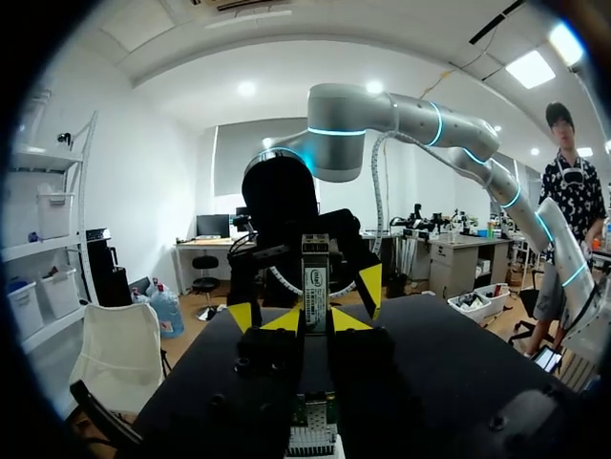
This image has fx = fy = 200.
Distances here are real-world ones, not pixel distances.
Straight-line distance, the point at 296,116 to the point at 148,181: 232 centimetres.
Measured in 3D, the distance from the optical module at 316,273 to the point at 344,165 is 25 centimetres.
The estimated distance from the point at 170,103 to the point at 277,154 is 288 centimetres.
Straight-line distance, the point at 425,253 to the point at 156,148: 350 centimetres.
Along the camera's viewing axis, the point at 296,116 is 276 centimetres out.
